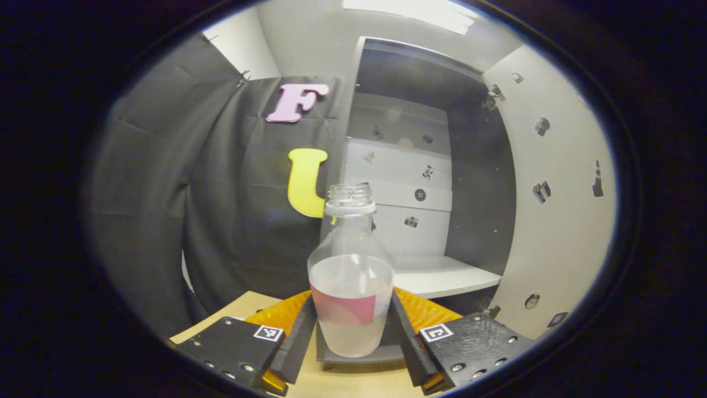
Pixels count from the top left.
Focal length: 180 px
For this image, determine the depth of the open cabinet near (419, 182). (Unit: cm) 57.4 cm
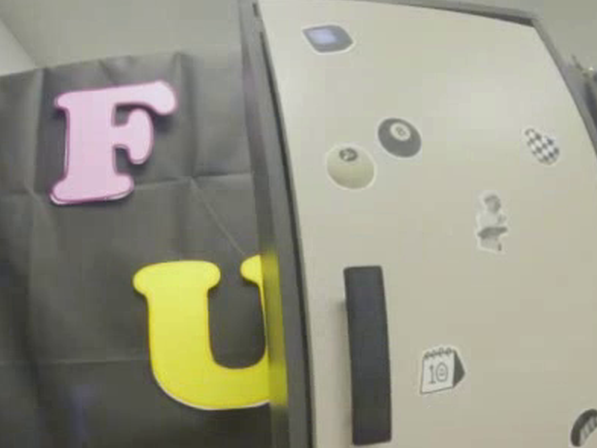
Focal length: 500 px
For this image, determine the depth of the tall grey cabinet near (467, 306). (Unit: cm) 42.8 cm
